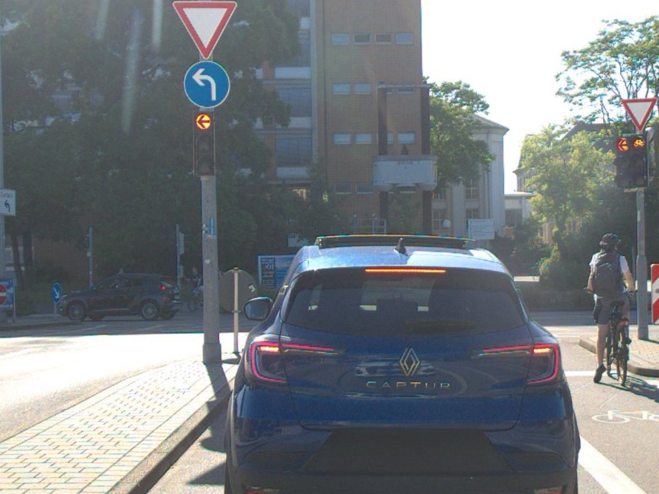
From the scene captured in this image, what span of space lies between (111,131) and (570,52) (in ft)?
102

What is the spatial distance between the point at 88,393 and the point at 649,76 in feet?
209

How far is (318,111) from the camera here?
7964 cm

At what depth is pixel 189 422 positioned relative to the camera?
897 centimetres

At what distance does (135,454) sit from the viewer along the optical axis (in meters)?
7.48

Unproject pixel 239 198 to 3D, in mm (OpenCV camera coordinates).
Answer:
(-5381, -2788, 63504)

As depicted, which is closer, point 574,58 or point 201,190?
point 201,190

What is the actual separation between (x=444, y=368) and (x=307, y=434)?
0.69 meters

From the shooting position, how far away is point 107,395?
34.7 ft

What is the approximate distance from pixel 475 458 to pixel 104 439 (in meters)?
4.03

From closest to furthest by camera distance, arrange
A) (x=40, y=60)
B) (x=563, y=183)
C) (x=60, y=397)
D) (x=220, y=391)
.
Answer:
1. (x=220, y=391)
2. (x=60, y=397)
3. (x=40, y=60)
4. (x=563, y=183)

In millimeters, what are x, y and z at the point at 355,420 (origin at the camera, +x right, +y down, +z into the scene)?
(120, 758, 4797)

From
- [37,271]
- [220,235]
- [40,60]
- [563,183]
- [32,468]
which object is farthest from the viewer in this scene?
[563,183]

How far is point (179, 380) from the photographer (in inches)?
460

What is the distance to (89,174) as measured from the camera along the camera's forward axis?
168 ft

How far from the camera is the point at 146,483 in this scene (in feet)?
21.5

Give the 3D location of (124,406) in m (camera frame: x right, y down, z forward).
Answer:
(-1.89, 1.41, 9.86)

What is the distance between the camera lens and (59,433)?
8.51m

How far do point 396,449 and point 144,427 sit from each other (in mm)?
4305

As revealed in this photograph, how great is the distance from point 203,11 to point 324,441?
393 inches

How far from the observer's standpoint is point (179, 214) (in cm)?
5362

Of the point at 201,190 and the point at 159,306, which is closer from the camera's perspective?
the point at 159,306

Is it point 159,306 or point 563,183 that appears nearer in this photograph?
point 159,306
